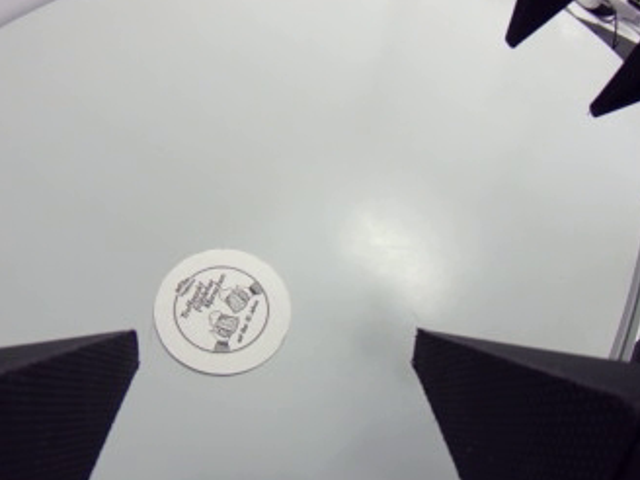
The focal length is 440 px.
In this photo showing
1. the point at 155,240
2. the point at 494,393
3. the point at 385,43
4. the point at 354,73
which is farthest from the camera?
the point at 385,43

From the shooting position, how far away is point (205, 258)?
343 millimetres

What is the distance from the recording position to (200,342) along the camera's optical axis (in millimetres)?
304

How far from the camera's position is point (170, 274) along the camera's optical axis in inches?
12.99

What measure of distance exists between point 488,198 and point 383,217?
0.123 meters

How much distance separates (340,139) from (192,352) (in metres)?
0.254

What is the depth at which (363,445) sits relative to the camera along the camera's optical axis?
283 mm

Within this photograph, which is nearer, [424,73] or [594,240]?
[594,240]

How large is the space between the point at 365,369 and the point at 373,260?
94 mm

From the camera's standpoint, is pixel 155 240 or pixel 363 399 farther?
pixel 155 240

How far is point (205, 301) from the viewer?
0.323 m

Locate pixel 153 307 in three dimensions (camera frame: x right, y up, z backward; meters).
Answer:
(-0.124, -0.051, -0.314)

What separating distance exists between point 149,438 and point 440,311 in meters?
0.240

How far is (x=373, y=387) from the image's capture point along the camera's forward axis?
1.009 feet

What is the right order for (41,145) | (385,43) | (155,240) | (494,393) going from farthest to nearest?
(385,43), (41,145), (155,240), (494,393)

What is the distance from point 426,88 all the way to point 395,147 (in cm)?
12.7

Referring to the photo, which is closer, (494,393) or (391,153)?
(494,393)

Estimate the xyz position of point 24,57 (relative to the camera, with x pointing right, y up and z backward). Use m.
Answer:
(-0.387, 0.243, -0.457)

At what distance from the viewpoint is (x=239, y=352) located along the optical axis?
12.05 inches

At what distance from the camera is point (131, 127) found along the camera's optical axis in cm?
40.9

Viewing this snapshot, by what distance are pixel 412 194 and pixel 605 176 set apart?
30.1cm

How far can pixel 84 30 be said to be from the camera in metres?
0.499

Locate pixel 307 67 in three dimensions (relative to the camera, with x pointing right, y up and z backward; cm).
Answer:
(-1.2, 20.5, -50.1)
